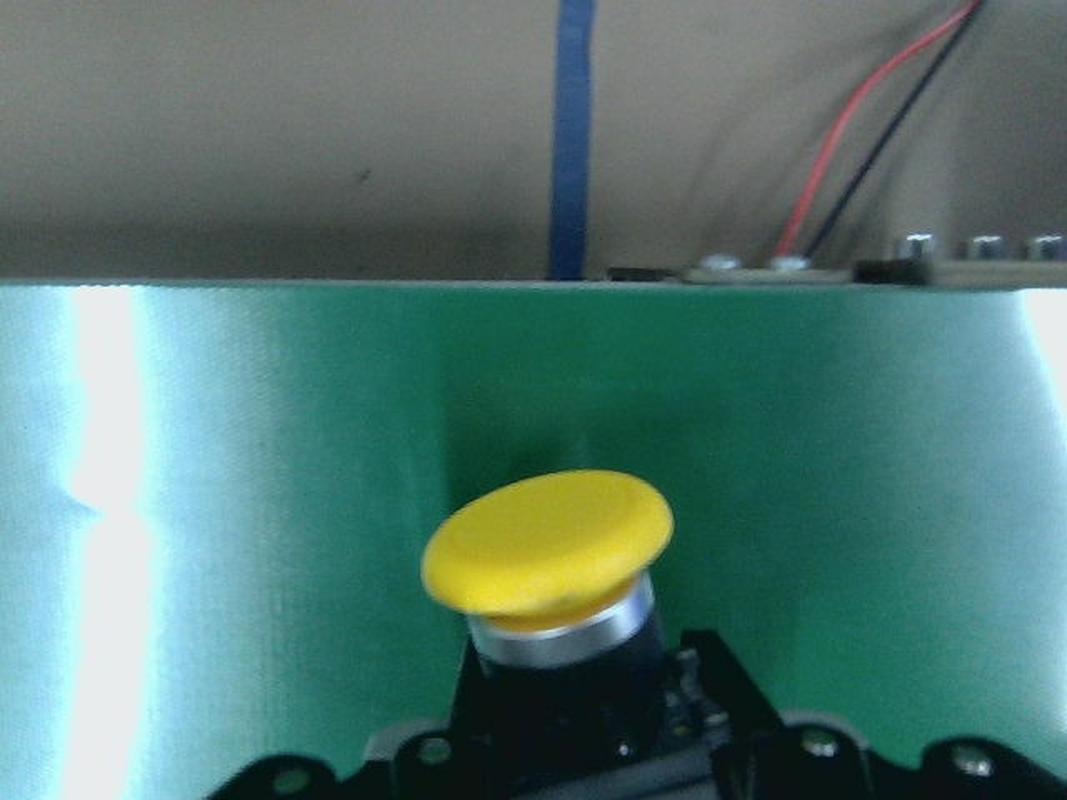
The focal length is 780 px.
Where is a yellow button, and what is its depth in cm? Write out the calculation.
Pixel: (542, 550)
Edges: (428, 590), (670, 509)
Apparent size = sqrt((670 - 428)**2 + (590 - 509)**2) = 255 px
Physical size ~ 4.3 cm
Distance = focal length * physical size / apparent size = 780 * 4.3 / 255 = 13.2 cm
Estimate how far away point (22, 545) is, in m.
0.15
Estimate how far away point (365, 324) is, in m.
0.15
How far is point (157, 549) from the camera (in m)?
0.15
